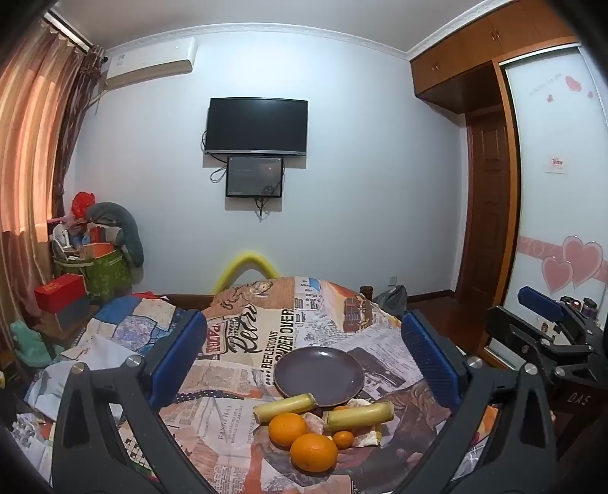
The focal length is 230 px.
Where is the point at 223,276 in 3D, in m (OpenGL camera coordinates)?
(-0.610, -0.234, -1.670)

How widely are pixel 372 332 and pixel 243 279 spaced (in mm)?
1259

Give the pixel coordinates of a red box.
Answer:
(60, 292)

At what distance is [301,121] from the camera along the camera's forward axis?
1.543 m

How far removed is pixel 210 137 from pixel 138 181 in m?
0.670

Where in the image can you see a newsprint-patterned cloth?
(247, 334)

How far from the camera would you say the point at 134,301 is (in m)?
0.927

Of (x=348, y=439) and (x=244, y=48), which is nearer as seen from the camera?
(x=348, y=439)

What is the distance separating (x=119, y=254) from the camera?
1315mm

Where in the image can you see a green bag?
(104,272)

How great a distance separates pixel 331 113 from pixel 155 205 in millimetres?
1539

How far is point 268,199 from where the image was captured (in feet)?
5.480

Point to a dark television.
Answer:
[256,125]

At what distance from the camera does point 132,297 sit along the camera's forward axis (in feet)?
3.107

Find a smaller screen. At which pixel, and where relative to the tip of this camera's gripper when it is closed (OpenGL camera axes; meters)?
[254, 176], offset (-0.346, 0.509, -1.411)

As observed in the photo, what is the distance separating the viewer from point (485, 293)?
1.745m

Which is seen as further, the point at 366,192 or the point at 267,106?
the point at 366,192

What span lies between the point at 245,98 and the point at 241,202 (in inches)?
31.01

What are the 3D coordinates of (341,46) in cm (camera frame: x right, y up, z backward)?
(32.7, 178.5, -151.1)

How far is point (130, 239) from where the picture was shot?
4.493ft

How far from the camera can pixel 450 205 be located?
205.3 cm

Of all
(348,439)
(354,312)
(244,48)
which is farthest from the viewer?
(244,48)

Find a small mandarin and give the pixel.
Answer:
(342, 439)
